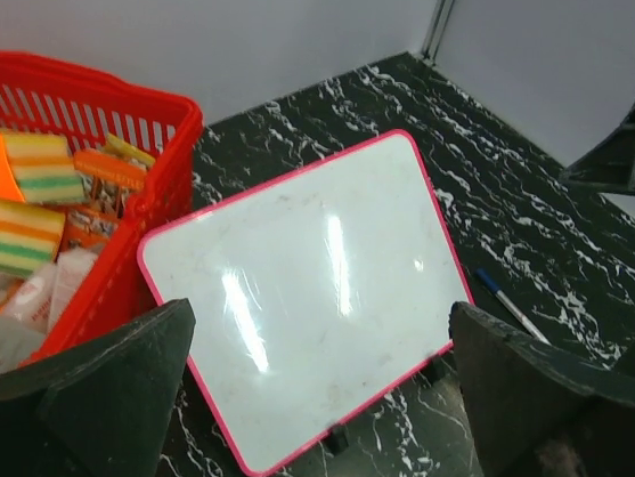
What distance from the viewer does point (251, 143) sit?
30.70 inches

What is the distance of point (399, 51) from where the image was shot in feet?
3.28

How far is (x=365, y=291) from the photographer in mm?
513

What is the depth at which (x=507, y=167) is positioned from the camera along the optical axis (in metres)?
0.81

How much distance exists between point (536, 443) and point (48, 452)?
0.292ft

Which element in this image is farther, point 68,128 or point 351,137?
point 351,137

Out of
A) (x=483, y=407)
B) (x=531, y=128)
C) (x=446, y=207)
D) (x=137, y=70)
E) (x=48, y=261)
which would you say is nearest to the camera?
(x=483, y=407)

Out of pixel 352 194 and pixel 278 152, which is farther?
pixel 278 152

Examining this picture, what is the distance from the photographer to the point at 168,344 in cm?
12.5

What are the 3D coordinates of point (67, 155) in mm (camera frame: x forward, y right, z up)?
(508, -284, 94)

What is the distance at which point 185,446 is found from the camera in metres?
0.48

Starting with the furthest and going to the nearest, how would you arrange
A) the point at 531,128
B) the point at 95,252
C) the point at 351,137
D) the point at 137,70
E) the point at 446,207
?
the point at 531,128
the point at 351,137
the point at 446,207
the point at 137,70
the point at 95,252

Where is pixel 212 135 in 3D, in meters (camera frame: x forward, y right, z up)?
(0.781, -0.182, 0.179)

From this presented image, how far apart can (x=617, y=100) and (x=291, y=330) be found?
2.315ft

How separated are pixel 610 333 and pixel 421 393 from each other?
30.9 cm

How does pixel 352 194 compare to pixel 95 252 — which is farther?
pixel 352 194

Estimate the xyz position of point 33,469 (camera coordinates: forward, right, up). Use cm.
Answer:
(6.8, -4.4, -3.6)

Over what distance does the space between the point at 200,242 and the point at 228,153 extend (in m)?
0.35

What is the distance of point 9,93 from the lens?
498mm

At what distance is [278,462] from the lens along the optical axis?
462 mm

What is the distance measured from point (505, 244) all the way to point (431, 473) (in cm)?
37.3

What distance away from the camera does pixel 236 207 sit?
45.4cm

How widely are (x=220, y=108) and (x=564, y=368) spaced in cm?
77.6
